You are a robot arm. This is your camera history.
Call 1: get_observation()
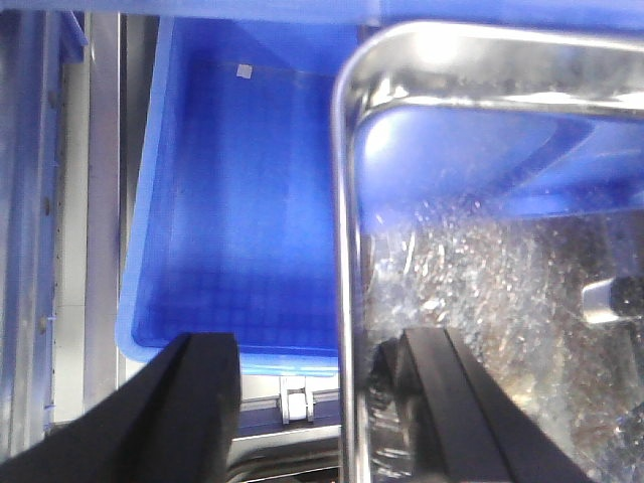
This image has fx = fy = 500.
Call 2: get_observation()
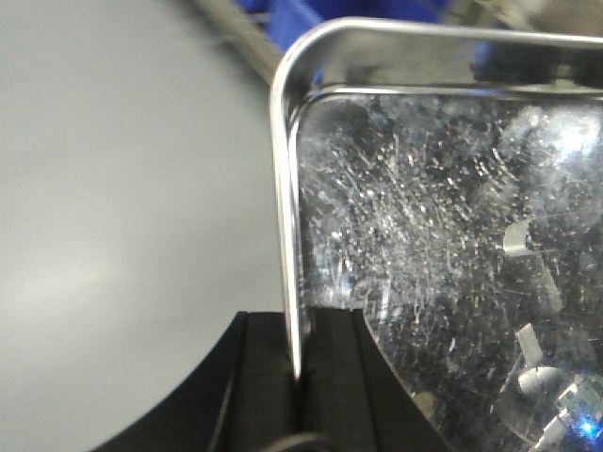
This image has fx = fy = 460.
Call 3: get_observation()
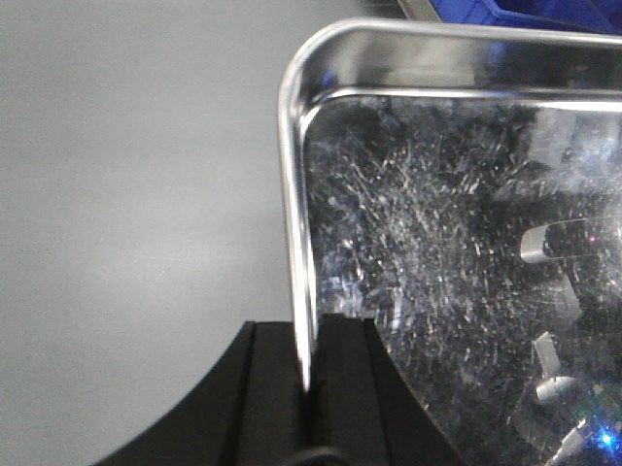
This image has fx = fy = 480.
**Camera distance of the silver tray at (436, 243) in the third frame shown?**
From where the picture was taken, the silver tray at (436, 243) in the third frame shown is about 17.2 cm away.

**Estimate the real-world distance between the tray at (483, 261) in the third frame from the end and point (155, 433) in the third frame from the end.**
Taking depth into account, the tray at (483, 261) in the third frame from the end and point (155, 433) in the third frame from the end are 11.3 cm apart.

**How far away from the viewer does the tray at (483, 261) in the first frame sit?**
The camera sees the tray at (483, 261) in the first frame at a depth of 15.9 cm.

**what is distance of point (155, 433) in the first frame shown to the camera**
Looking through the camera, point (155, 433) in the first frame shown is about 8.3 cm away.

